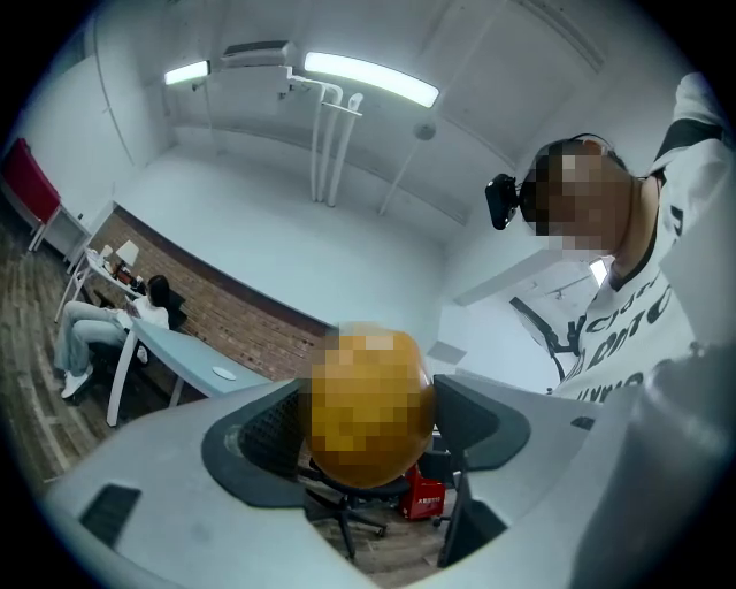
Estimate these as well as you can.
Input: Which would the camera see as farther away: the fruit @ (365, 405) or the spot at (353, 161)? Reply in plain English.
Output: Checking the fruit @ (365, 405) against the spot at (353, 161), the farther from the camera turns out to be the spot at (353, 161).
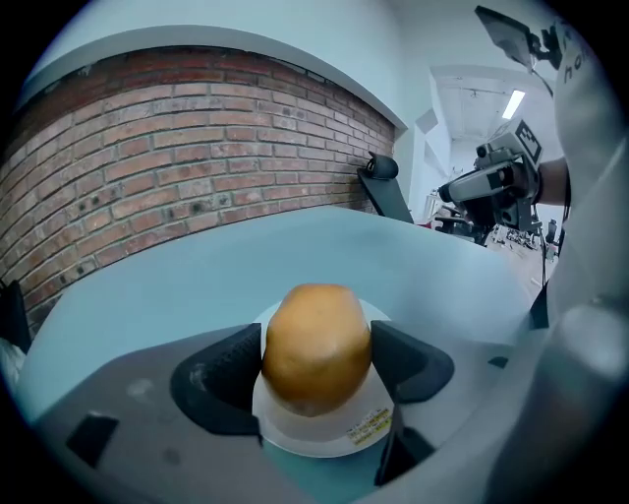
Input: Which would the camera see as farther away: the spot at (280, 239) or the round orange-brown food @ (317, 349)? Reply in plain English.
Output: Checking the spot at (280, 239) against the round orange-brown food @ (317, 349), the farther from the camera turns out to be the spot at (280, 239).
